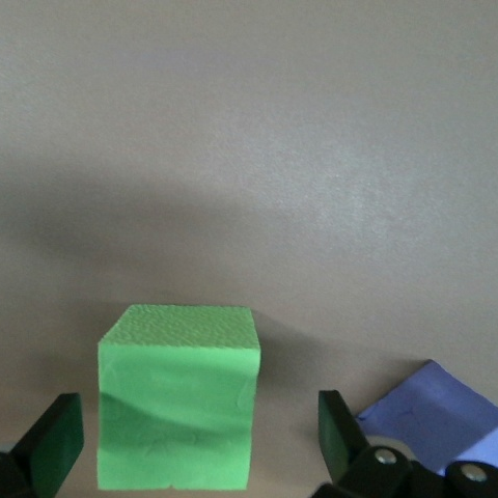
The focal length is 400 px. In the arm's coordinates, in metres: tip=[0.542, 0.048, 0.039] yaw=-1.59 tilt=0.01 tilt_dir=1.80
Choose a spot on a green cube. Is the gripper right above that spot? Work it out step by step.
Green cube: at (178, 410)
Going straight down, the gripper lands at: (201, 396)
Gap right in the picture ≈ -0.007 m
Gap up in the picture ≈ 0.003 m
Picture right, in the arm's axes = (cos(yaw), sin(yaw)) = (cos(-1.59), sin(-1.59)) = (-0.019, -1.000)
Picture up, in the arm's axes = (-sin(yaw), cos(yaw)) = (1.000, -0.019)
Move = gap right × picture right + gap up × picture up = -0.007 × (-0.019, -1.000) + 0.003 × (1.000, -0.019) = (0.003, 0.007) m
Target = tip + move = (0.542, 0.048) + (0.003, 0.007) = (0.545, 0.055) m
Distance to move = √(0.003² + 0.007²) = 0.008 m
Lined up (within 0.02 m)? 0.008 < 0.02, so yes
